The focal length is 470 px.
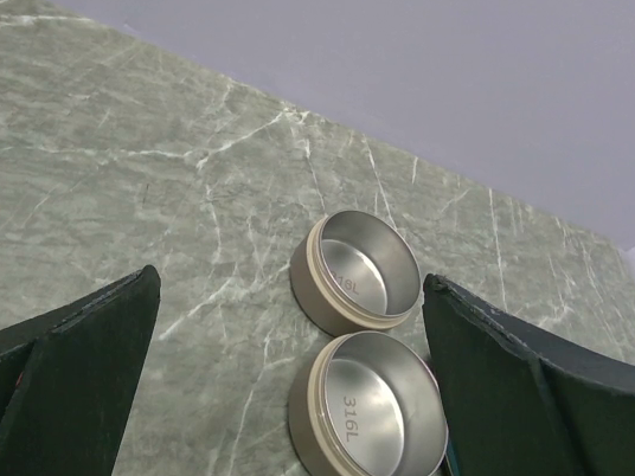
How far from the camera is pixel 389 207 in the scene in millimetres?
563

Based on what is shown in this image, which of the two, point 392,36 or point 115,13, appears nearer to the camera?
point 115,13

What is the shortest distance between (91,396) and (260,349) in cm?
27.0

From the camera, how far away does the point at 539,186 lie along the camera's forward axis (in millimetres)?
744

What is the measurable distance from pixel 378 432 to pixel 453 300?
0.952 feet

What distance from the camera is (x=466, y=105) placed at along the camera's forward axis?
611 millimetres

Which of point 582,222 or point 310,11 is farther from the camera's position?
point 582,222

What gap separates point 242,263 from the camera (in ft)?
1.33

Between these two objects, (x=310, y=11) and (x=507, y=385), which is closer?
(x=507, y=385)

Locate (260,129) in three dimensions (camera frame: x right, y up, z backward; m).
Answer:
(-0.065, 0.122, -0.519)

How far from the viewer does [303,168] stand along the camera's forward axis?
1.711 ft

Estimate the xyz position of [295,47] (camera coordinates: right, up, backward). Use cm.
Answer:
(-2.5, 22.0, -52.9)

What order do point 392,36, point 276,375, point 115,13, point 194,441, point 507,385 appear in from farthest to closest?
point 392,36 → point 115,13 → point 276,375 → point 194,441 → point 507,385

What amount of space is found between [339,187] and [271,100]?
140 mm

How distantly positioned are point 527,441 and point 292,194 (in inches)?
16.56

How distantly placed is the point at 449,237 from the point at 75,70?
0.46 m

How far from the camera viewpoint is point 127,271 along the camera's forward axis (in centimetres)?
34.7

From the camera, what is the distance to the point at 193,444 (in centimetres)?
30.6

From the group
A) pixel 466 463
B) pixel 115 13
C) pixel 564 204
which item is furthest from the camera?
pixel 564 204

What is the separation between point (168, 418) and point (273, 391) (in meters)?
0.08

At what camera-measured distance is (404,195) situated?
0.59 meters

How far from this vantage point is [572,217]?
0.81 m

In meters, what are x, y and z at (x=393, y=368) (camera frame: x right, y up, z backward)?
(0.064, -0.109, -0.390)
